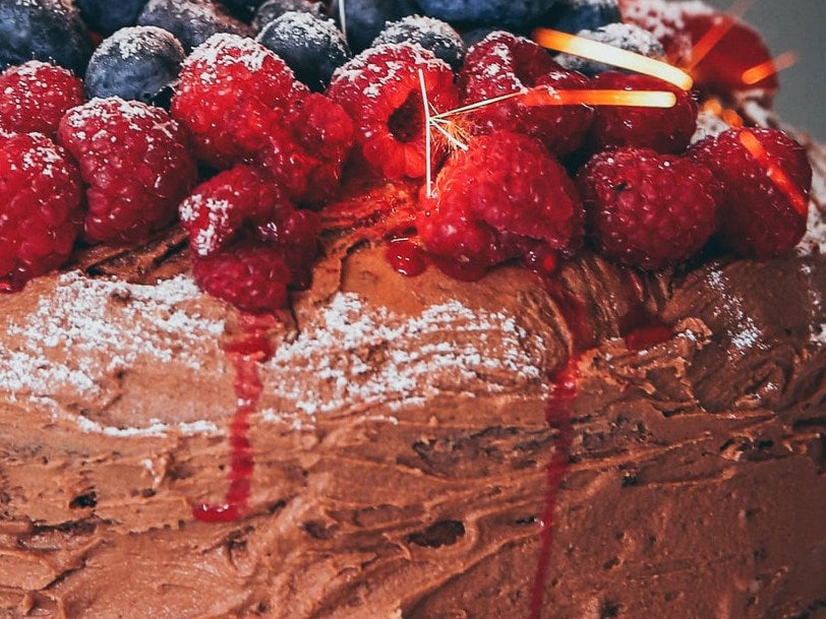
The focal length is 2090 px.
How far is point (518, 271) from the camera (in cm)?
25.8
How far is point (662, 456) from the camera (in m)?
0.256
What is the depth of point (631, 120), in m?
0.267
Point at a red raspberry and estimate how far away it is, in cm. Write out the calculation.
Location: (500, 205)
Edges: (419, 211), (578, 197)
Apparent size = √((578 - 419)² + (211 - 197)²) = 160 px
Real size ≈ 1.9 cm
Distance from the camera = focal length × real size / apparent size = 2090 × 1.9 / 160 = 24.8 cm
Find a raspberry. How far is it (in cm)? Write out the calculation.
Location: (262, 118)
Edges: (185, 63), (340, 173)
Apparent size = √((340 - 185)² + (173 - 63)²) = 190 px
Real size ≈ 2.3 cm
Distance from the camera = focal length × real size / apparent size = 2090 × 2.3 / 190 = 25.3 cm
